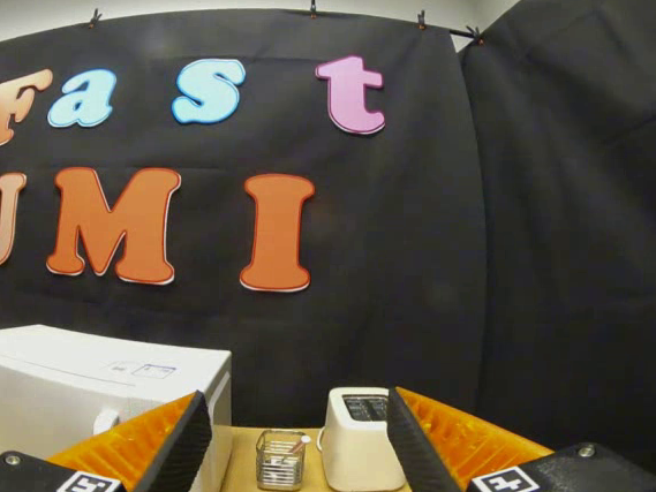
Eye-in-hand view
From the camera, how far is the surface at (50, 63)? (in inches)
Roughly 29.8 inches from the viewpoint.
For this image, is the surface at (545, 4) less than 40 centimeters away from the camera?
no
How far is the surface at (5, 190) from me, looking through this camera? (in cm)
69.3 centimeters or so.
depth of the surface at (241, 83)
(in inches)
It's roughly 32.5 inches from the lens.
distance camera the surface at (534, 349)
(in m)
Estimated at 0.661 meters.
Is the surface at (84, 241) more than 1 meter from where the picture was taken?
no
